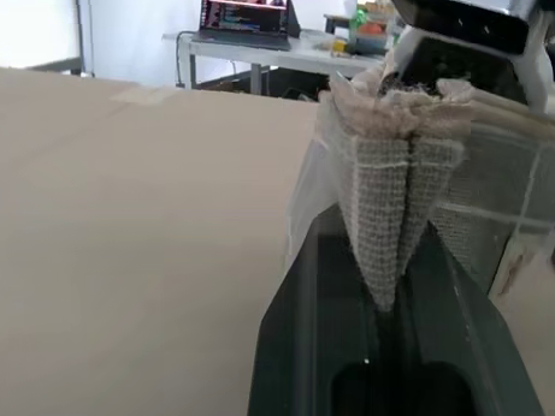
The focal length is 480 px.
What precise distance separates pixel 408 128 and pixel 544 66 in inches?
5.10

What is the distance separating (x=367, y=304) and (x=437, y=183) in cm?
1.9

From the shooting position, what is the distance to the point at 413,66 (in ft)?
0.536

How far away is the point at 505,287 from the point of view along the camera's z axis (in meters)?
0.134

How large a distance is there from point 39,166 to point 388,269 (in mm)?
375

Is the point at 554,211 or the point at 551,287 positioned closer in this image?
the point at 554,211

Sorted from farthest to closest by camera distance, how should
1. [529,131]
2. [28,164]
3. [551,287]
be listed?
[28,164] > [551,287] > [529,131]

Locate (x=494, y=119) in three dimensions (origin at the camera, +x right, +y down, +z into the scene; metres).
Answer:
(0.046, -0.019, 0.096)

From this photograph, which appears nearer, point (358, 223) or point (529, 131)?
point (358, 223)

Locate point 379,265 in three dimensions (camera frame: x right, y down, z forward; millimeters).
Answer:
(14, 8, 65)

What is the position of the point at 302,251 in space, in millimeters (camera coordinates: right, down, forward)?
(4, 7, 75)

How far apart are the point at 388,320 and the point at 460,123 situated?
2.9 centimetres

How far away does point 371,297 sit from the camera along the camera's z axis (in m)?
0.066

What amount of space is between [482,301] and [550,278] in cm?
25.4

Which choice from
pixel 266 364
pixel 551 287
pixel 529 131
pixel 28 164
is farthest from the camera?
pixel 28 164

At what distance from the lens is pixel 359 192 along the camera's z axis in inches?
2.48

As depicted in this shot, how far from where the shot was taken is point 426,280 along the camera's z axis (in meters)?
0.065

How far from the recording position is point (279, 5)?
1540 millimetres

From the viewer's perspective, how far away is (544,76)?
6.29 inches

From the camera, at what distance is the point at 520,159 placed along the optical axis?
103 mm

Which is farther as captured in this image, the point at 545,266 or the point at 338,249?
the point at 545,266

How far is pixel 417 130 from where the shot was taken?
0.202 ft
